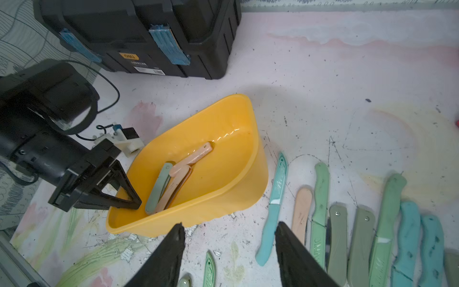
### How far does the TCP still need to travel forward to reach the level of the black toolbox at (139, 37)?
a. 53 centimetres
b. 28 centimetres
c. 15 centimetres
b

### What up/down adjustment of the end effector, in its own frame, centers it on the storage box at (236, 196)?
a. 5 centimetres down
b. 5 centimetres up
a

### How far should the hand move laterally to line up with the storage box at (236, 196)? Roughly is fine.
Right 1 centimetre.

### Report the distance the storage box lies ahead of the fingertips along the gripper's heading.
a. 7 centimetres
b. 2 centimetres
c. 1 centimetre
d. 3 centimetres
a

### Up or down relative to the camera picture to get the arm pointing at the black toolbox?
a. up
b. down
a

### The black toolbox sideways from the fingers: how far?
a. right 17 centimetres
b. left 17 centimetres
b

